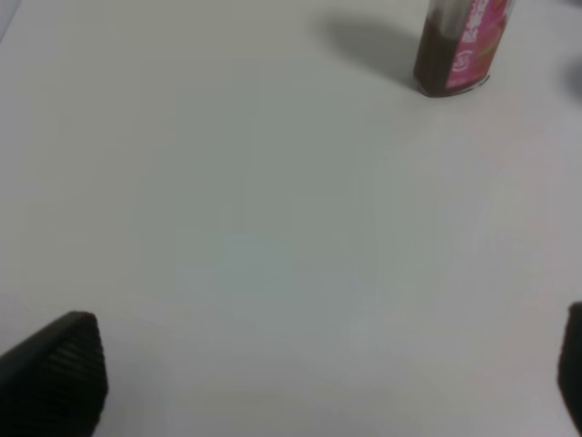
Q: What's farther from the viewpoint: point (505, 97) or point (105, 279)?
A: Point (505, 97)
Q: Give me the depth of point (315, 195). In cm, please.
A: Approximately 40.8 centimeters
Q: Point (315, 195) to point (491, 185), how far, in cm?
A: Approximately 13.2 centimeters
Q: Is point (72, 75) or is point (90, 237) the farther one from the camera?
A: Point (72, 75)
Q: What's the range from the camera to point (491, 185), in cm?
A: Approximately 41.5 centimeters
